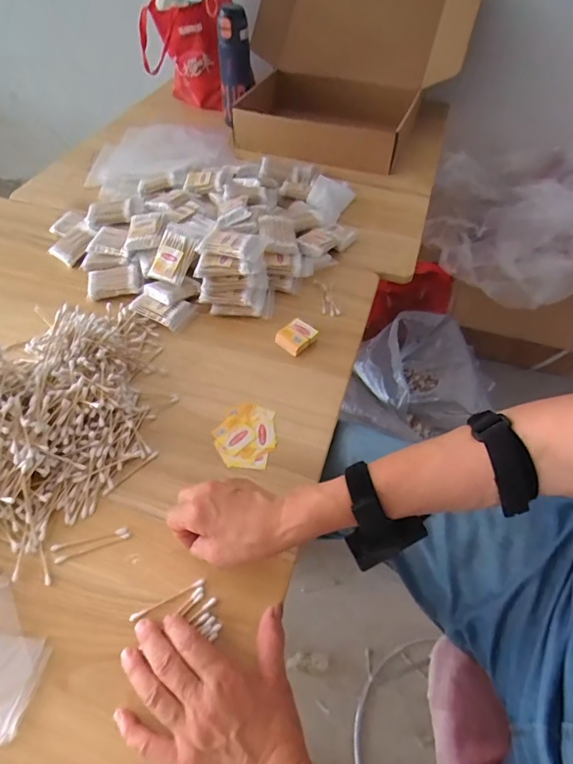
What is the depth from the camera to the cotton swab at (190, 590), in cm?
41.9
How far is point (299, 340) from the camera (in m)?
0.611
